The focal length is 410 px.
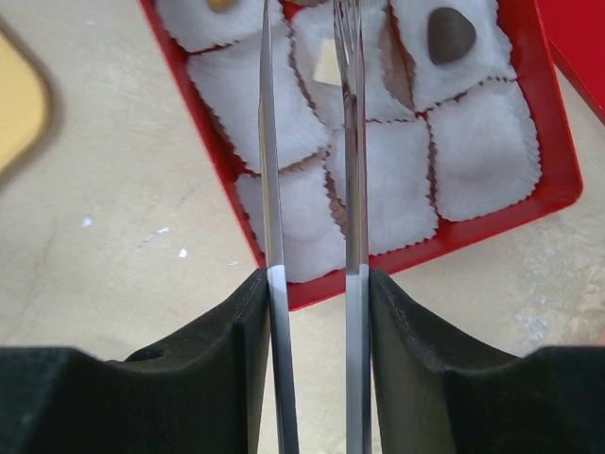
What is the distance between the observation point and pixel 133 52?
278 millimetres

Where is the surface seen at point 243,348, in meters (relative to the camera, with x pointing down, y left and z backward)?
(0.026, 0.013, -0.089)

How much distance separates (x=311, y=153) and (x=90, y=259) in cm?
18.1

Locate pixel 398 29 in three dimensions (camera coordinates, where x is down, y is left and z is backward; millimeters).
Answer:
(-123, -60, -253)

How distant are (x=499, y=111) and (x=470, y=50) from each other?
4.4 cm

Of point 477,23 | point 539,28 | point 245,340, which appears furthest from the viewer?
point 477,23

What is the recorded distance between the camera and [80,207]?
0.988ft

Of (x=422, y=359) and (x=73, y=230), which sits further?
(x=73, y=230)

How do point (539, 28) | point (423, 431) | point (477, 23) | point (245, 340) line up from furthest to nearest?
point (477, 23) > point (539, 28) > point (245, 340) > point (423, 431)

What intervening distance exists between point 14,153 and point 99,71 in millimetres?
81

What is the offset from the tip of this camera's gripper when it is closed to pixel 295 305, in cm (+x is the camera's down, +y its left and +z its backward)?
(3.1, 1.1, -10.6)

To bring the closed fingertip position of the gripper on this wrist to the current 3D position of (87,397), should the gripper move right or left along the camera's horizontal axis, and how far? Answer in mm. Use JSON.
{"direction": "left", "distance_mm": 26}

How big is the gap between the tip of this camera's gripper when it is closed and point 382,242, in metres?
0.144

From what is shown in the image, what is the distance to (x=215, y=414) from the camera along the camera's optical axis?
68 millimetres

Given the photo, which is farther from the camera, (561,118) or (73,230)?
(73,230)

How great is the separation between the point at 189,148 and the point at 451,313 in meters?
0.232

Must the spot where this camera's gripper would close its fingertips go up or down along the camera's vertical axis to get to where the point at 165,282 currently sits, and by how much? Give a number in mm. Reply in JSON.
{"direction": "down", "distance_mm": 24}

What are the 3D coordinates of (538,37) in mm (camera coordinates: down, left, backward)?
(-105, -130, -219)

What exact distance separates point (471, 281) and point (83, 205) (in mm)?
292

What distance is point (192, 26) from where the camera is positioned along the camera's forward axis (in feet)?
0.844

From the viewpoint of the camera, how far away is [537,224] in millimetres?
299

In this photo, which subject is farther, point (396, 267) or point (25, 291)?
point (25, 291)

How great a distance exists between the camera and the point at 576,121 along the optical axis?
28.3 centimetres

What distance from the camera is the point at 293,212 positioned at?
28.8 centimetres

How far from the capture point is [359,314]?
0.128 metres

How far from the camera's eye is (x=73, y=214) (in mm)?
302

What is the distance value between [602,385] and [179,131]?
0.290 meters
